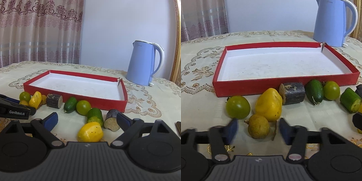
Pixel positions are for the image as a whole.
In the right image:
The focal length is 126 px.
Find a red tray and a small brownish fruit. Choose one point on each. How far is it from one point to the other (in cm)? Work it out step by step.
Red tray: at (259, 86), depth ≈ 20.9 cm
Small brownish fruit: at (258, 126), depth ≈ 14.1 cm
Difference in the image plane ≈ 4.7 cm
Depth difference = 20.9 − 14.1 = 6.8 cm
Straight-line distance = √(difference in the image plane² + depth difference²) = √(4.7² + 6.8²) = 8.3 cm
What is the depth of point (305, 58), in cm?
33.4
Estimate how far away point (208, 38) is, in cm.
58.1
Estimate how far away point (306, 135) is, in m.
0.083
